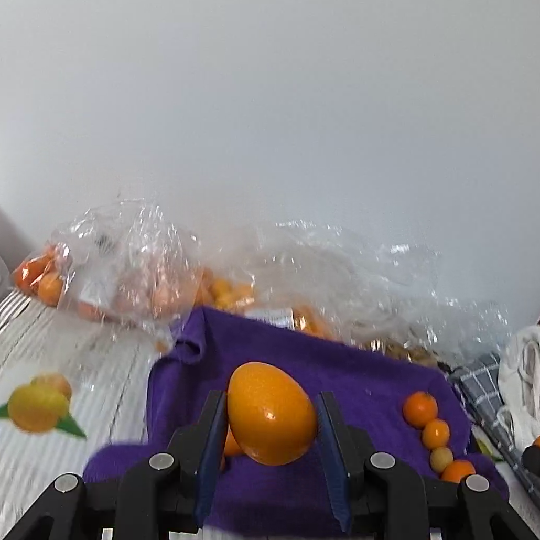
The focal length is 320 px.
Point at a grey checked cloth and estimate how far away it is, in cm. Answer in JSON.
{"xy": [475, 380], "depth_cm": 39.7}
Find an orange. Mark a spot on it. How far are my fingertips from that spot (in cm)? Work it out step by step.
Where the fingertips would meet: at (269, 401), depth ≈ 13.1 cm
Orange: at (271, 411), depth ≈ 10.5 cm
Forward = object depth − fingertip depth = 10.5 − 13.1 = -2.6 cm
Right of the fingertips ≈ 0.0 cm
Down from the fingertips ≈ -0.3 cm
Total distance = √(forward² + right² + down²) = √((-2.6)² + 0.0² + (-0.3)²) = 2.6 cm
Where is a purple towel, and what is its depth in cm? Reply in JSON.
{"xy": [256, 499], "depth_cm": 17.9}
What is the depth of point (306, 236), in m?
0.397
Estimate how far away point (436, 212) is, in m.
0.423
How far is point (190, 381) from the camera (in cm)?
26.4
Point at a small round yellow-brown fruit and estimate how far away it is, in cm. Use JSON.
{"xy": [440, 456], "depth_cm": 27.5}
